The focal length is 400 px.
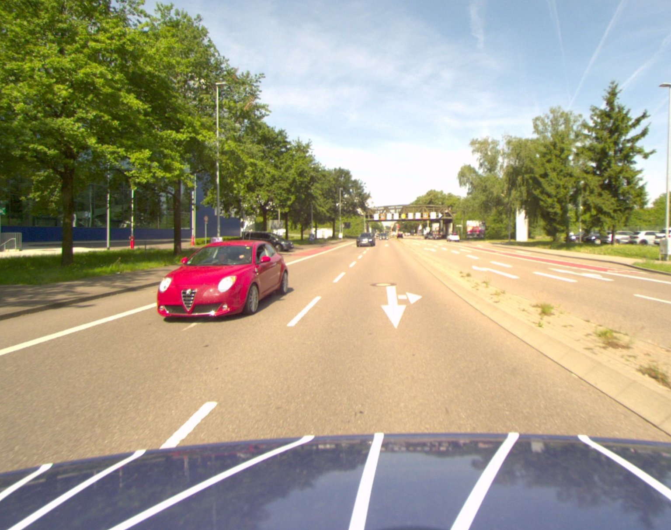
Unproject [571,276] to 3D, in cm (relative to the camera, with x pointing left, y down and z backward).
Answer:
(-928, 47, -1454)

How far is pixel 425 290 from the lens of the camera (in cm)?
1117

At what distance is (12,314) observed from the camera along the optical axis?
9.19m

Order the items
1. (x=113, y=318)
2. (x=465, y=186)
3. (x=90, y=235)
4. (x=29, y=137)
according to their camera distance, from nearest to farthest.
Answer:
(x=113, y=318)
(x=29, y=137)
(x=90, y=235)
(x=465, y=186)

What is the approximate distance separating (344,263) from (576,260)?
1629 cm

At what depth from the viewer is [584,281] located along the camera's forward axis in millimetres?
13253

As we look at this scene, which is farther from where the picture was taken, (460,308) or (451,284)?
(451,284)

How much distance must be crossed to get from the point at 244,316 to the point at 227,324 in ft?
1.21

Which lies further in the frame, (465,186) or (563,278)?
(465,186)

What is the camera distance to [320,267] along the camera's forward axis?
785 inches

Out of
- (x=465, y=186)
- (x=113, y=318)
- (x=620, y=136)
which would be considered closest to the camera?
(x=113, y=318)

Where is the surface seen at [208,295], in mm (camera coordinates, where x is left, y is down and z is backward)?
(2143, 502, -7352)

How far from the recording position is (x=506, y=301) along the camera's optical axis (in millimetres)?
8040

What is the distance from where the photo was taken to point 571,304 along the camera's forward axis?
8564 millimetres

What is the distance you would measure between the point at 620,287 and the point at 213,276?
11.8 meters

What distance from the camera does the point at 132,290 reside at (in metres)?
12.6

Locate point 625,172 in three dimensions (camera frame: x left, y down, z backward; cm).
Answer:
(-2197, -689, -2710)

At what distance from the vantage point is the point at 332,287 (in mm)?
12511

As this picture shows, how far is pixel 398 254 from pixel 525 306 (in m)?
20.8

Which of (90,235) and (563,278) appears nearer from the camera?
(563,278)

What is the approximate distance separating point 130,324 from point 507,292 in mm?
8697

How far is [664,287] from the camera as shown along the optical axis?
38.8ft

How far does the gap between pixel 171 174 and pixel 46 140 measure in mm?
4502
